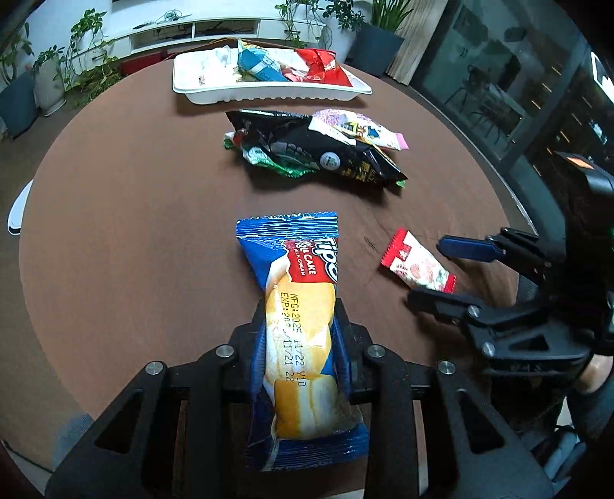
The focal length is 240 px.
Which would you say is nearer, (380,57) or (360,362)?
(360,362)

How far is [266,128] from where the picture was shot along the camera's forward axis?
0.538 ft

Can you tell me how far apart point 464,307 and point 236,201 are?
0.18 meters

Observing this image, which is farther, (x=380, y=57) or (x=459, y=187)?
(x=380, y=57)

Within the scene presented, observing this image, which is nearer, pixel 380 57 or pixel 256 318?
pixel 256 318

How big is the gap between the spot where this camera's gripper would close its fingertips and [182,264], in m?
0.08

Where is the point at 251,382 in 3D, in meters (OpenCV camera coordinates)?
(-0.016, 0.044, 0.068)

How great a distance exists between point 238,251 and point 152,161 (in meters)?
0.13

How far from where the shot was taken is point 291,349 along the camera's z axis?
0.297 feet

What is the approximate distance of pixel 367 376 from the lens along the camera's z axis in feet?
0.23

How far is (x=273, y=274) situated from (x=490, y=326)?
12.7 centimetres

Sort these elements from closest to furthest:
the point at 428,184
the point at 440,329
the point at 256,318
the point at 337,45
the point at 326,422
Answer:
the point at 326,422 → the point at 256,318 → the point at 440,329 → the point at 428,184 → the point at 337,45

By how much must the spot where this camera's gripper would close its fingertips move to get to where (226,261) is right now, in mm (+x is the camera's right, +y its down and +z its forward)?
(-49, -26, 25)

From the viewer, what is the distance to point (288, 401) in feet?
0.26

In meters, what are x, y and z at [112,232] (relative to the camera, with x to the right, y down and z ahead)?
(-0.148, -0.013, 0.145)

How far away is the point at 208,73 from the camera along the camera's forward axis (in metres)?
0.23

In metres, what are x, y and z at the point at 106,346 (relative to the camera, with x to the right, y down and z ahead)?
(-0.128, 0.065, 0.109)

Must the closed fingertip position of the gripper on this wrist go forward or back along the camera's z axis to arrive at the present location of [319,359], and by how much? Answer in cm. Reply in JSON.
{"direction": "back", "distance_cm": 4.3}

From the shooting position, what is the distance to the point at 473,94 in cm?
157.2

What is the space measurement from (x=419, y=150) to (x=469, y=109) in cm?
251.2

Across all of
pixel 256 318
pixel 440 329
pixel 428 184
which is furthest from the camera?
pixel 428 184

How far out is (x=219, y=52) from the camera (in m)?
0.28

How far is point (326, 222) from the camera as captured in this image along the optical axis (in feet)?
0.47

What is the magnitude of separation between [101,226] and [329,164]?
0.643 feet

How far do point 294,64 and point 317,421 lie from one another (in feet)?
1.59

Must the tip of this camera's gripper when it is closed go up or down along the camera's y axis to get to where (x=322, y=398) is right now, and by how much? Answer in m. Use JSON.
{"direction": "down", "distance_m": 0.023}

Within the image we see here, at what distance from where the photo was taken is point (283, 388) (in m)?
0.08
